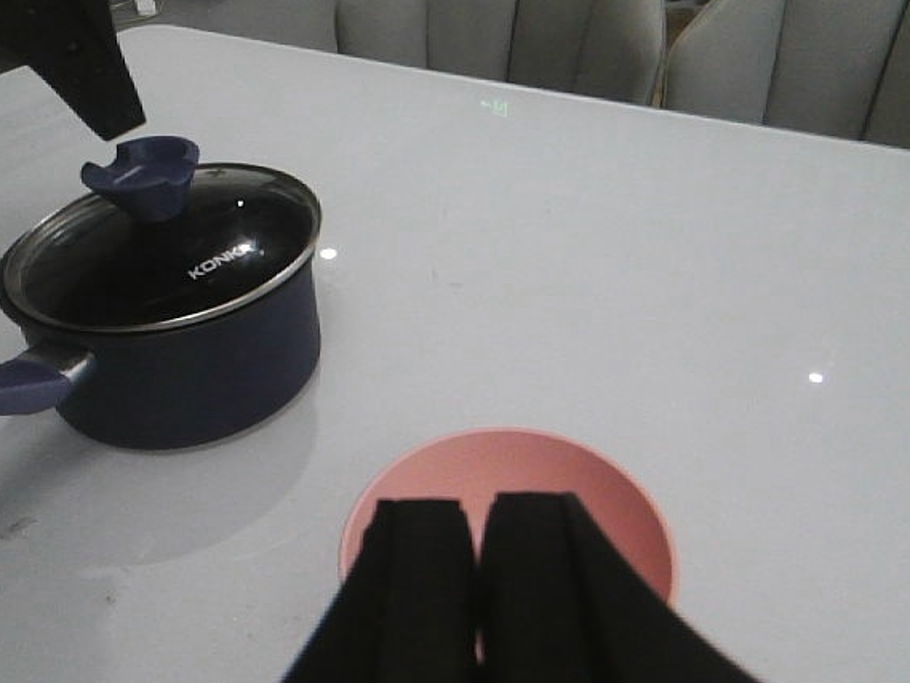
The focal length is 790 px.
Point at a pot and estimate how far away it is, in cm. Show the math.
Location: (160, 296)
Endpoints: (123, 444), (169, 136)
Apparent size = sqrt((169 - 123)^2 + (444 - 136)^2) = 311 px
Actual size: about 17.1 cm
Depth = focal length * actual size / apparent size = 790 * 17.1 / 311 = 43.4 cm
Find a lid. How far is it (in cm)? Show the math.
Location: (106, 271)
Endpoints: (10, 299), (317, 205)
Apparent size = sqrt((317 - 10)^2 + (299 - 205)^2) = 321 px
Actual size: about 17.2 cm
Depth = focal length * actual size / apparent size = 790 * 17.2 / 321 = 42.3 cm
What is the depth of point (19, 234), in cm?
64.2
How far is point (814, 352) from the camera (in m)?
0.510
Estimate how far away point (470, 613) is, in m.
0.087
